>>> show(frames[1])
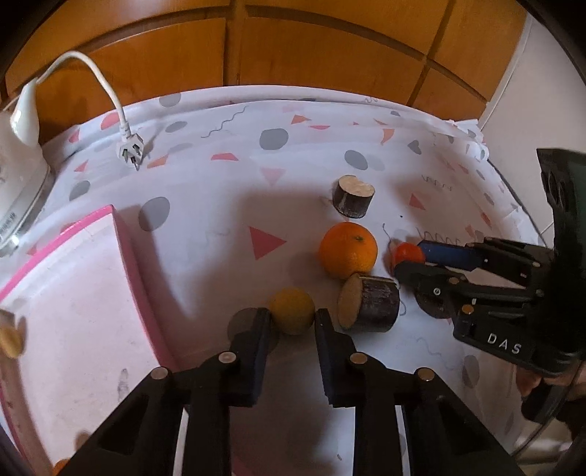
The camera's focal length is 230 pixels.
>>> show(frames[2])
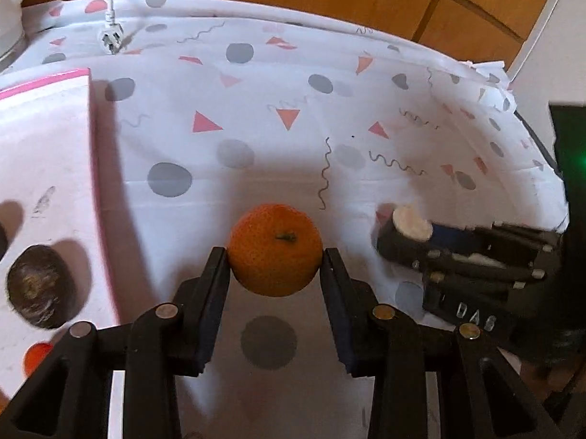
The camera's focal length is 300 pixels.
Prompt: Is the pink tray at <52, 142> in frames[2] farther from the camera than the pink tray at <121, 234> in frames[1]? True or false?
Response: true

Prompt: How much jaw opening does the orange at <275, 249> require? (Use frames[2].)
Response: 3.6 cm

